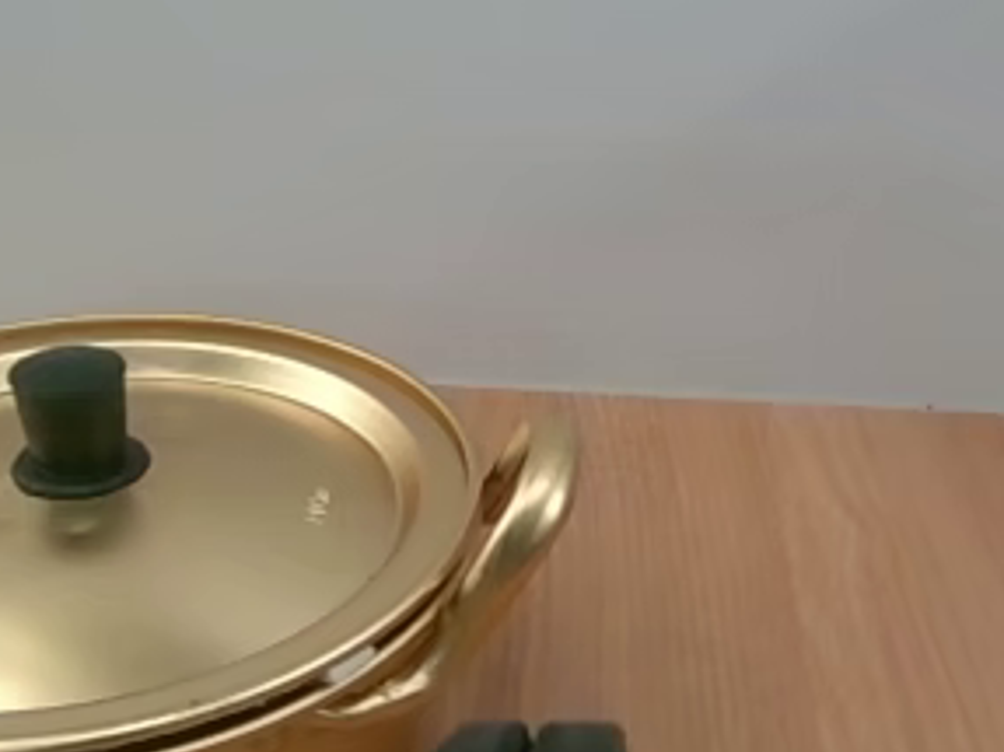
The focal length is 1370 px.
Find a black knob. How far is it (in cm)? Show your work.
Position in the image: (82, 456)
Opposite edges: (76, 347), (81, 497)
Apparent size = sqrt((81 - 76)^2 + (497 - 347)^2) = 150 px
Physical size ≈ 3.1 cm
Distance from the camera = focal length * physical size / apparent size = 1370 * 3.1 / 150 = 28.3 cm
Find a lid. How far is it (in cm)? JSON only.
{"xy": [26, 543], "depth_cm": 26.4}
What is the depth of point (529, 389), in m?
0.507
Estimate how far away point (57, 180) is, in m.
0.463
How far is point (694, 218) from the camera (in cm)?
47.5
